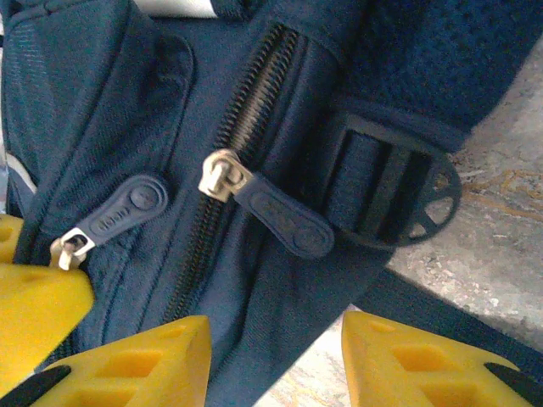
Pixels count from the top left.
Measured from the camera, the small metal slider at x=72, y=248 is 10.8 cm away.
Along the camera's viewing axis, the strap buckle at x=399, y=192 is 11.1 cm out.
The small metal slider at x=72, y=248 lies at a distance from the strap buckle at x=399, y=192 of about 11.0 cm.
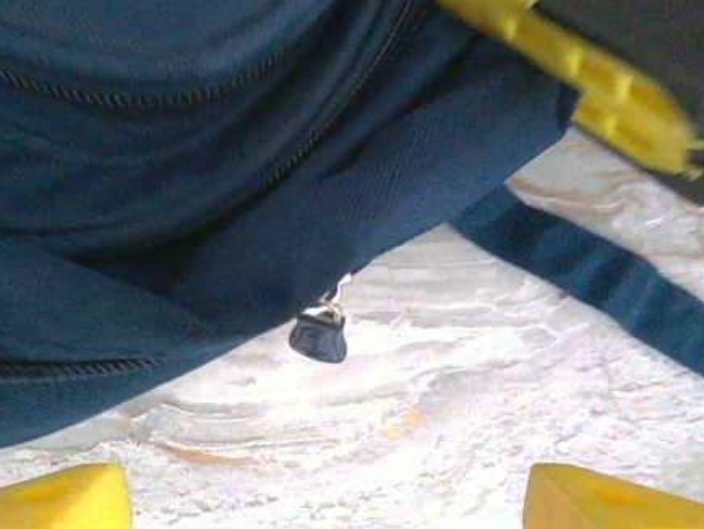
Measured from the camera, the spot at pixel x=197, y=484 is 17.5 cm away.
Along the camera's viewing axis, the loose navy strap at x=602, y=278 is 22.0 cm out.
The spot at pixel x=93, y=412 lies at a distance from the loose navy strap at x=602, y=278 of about 16.6 cm.
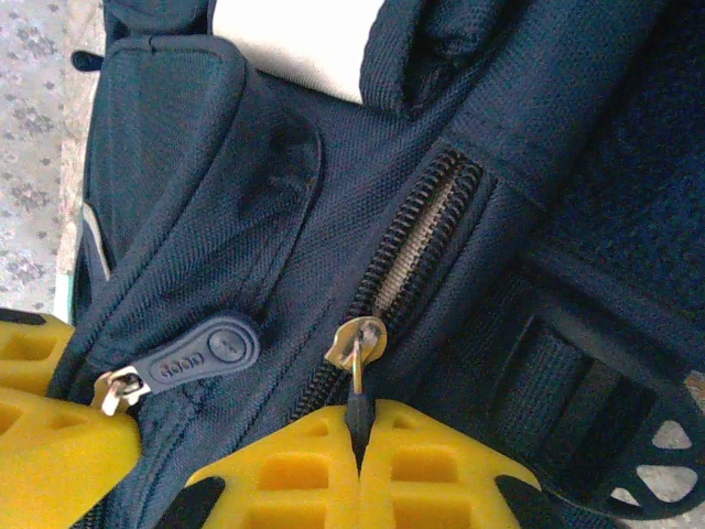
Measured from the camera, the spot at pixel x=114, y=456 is 10.3 cm away.
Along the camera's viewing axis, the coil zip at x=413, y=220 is 8.7 cm out.
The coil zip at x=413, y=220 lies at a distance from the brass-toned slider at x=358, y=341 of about 2.6 cm.
